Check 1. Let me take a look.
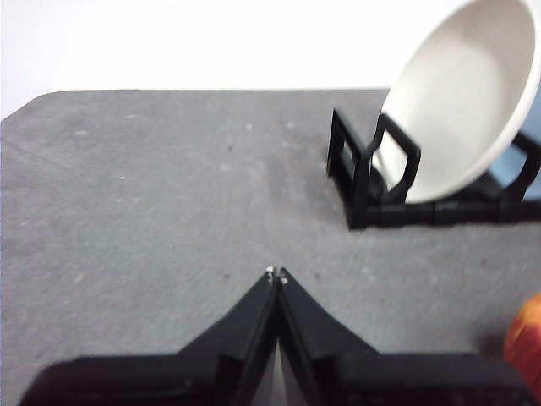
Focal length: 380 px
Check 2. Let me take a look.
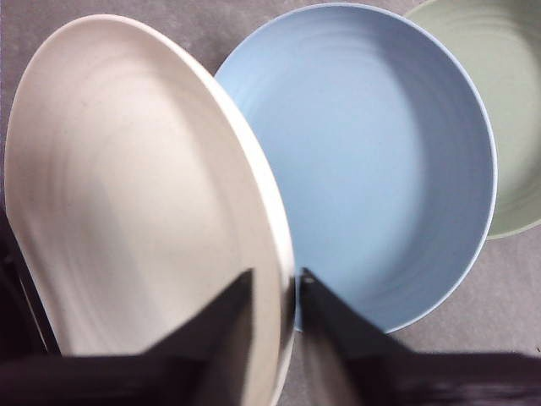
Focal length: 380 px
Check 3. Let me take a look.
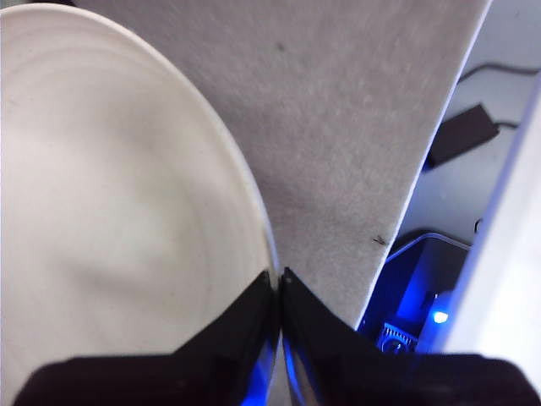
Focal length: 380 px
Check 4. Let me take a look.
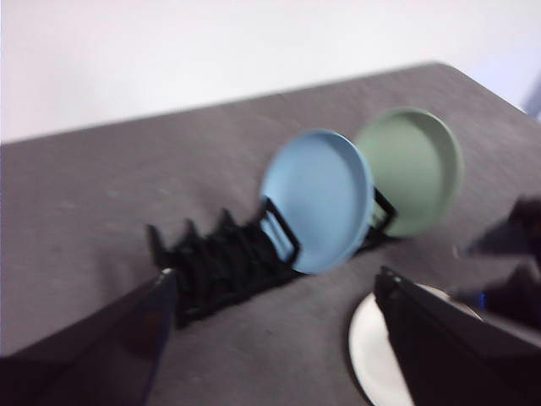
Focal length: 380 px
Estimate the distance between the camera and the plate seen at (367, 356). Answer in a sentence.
The camera is separated from the plate seen at (367, 356) by 48.7cm.
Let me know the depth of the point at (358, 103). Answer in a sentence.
The estimated depth of the point at (358, 103) from the camera is 93.3cm.
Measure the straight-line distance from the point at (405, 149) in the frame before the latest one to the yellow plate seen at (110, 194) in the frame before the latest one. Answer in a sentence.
The segment joining the point at (405, 149) in the frame before the latest one and the yellow plate seen at (110, 194) in the frame before the latest one has a length of 19.9cm.
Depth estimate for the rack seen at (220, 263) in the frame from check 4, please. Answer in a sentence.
The z-distance from the camera to the rack seen at (220, 263) in the frame from check 4 is 54.8cm.
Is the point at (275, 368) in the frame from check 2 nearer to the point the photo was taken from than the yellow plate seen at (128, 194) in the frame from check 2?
Yes
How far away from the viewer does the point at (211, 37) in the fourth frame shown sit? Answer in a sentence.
Seen from the camera, the point at (211, 37) in the fourth frame shown lies at a depth of 75.6cm.
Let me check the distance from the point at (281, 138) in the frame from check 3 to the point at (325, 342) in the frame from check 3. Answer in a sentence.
The segment joining the point at (281, 138) in the frame from check 3 and the point at (325, 342) in the frame from check 3 has a length of 22.4cm.
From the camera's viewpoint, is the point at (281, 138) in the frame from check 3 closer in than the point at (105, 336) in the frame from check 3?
No
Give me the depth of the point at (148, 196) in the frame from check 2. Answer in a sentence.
The point at (148, 196) in the frame from check 2 appears at a camera distance of 19.8cm.
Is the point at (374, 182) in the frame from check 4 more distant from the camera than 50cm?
Yes
